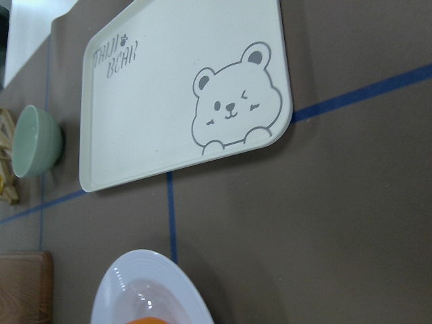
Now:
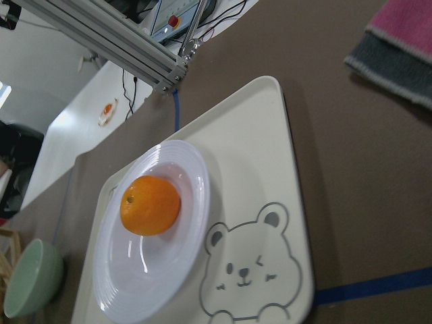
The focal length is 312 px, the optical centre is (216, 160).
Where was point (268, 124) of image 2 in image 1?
out of view
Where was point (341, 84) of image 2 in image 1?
out of view
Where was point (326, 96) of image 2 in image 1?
out of view
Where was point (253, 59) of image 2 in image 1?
out of view
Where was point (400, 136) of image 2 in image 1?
out of view
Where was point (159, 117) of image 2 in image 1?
out of view
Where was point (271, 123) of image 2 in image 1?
out of view
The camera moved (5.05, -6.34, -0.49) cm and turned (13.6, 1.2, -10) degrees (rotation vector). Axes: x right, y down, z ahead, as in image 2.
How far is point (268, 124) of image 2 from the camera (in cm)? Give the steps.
Same point in image 1: out of view, so can't triangulate
Estimated depth ≈ 32.2 cm
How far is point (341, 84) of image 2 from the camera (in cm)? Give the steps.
Same point in image 1: out of view, so can't triangulate
Estimated depth ≈ 28.7 cm
